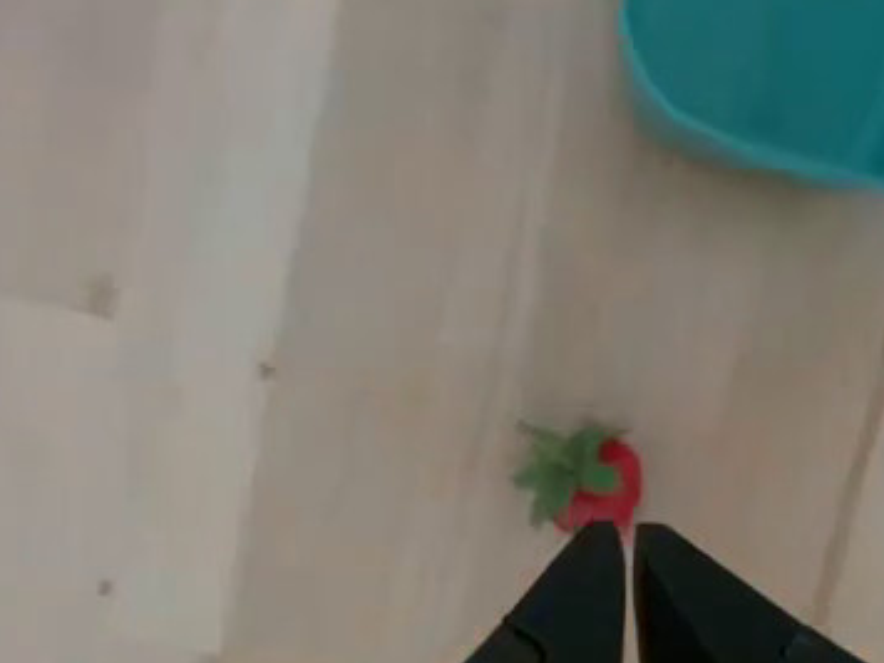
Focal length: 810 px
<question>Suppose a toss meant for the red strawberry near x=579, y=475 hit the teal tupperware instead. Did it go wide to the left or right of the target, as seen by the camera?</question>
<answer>right</answer>
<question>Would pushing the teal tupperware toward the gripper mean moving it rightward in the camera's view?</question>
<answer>no</answer>
